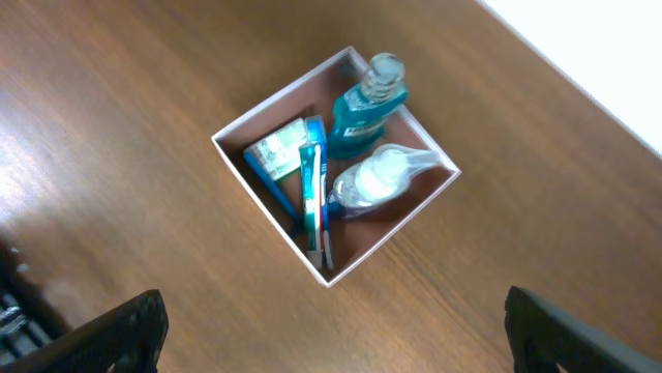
Lateral offset, tool tip to the teal bottle at (373, 98)?
42mm to the right

Vertically, in the gripper's view, how far is the teal bottle at (373, 98) from the jaws' center line?
14mm up

How far must the end effector move forward until its tips are level with the teal bottle at (373, 98)?
250mm

